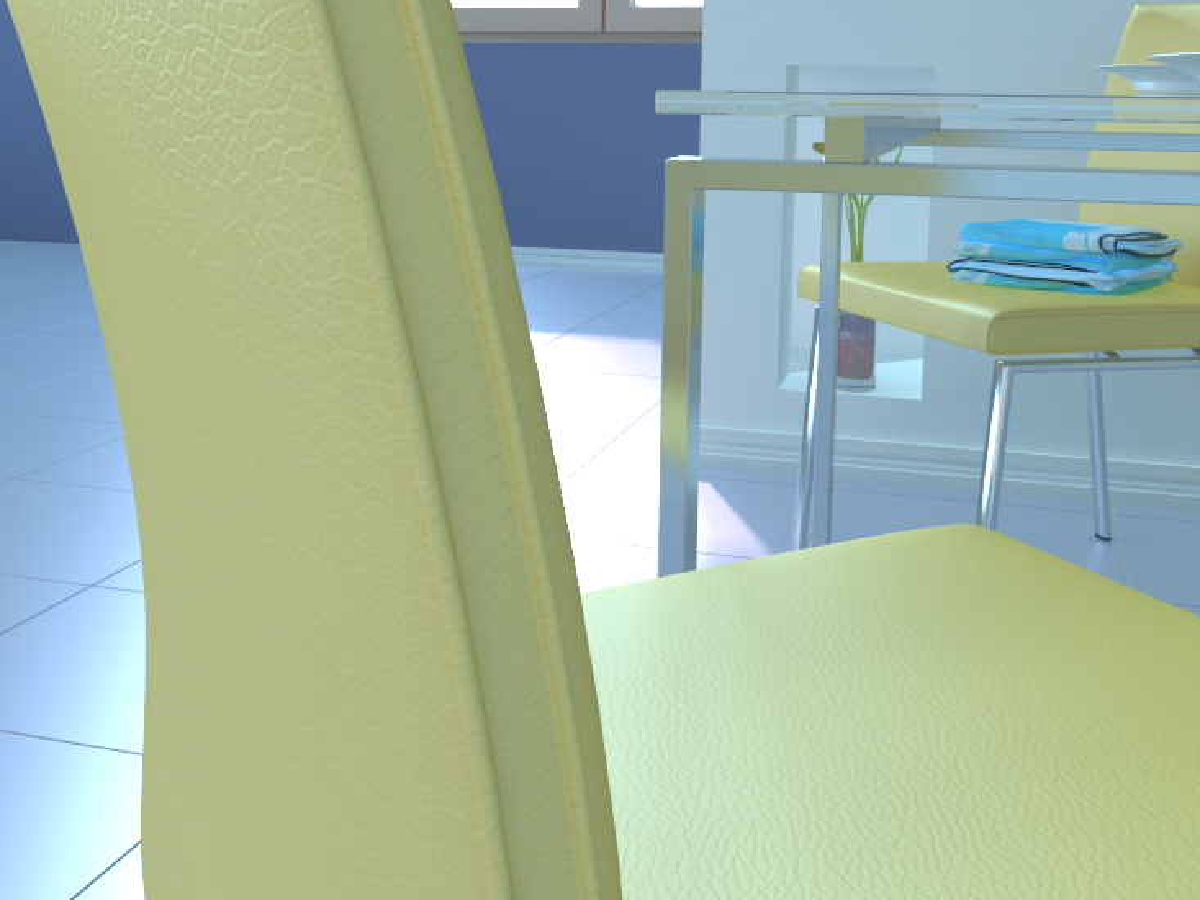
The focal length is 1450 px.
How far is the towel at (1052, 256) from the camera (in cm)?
162.1
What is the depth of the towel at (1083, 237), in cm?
161.8
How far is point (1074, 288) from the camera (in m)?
1.615
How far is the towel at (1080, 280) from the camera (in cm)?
161.9
